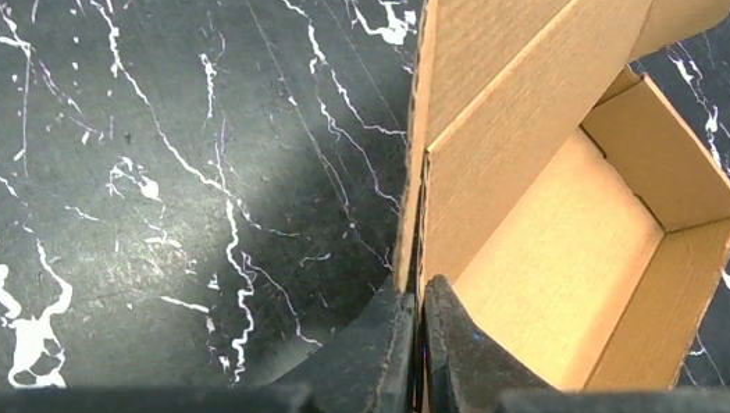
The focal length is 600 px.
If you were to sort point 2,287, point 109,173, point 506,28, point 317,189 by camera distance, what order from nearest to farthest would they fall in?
point 506,28 → point 2,287 → point 109,173 → point 317,189

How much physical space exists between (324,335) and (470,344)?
6.13 inches

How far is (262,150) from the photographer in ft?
0.827

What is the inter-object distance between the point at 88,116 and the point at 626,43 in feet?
0.700

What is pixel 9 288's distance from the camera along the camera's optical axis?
0.209m

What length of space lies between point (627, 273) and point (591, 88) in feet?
0.398

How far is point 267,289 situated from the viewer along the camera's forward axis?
23.9cm

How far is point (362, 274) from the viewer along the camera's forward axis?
25.5 cm

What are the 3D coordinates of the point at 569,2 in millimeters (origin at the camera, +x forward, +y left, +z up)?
(161, -57, 57)

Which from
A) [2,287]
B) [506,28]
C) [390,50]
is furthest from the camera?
[390,50]

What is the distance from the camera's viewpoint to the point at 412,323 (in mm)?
112

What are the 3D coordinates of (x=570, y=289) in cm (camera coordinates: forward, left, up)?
(29.2, -10.3, -4.2)

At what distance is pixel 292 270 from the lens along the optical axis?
24.5cm

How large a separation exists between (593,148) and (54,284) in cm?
25.8

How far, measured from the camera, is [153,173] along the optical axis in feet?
0.769

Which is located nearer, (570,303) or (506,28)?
(506,28)

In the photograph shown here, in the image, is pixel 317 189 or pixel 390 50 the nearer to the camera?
pixel 317 189

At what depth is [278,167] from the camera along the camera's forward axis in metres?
0.253

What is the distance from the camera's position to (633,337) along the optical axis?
283mm

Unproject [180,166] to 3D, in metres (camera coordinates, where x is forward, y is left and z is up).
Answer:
(0.239, 0.070, 0.015)

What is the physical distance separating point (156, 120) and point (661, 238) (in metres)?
0.265

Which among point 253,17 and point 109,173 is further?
point 253,17

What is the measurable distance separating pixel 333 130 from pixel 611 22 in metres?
0.122
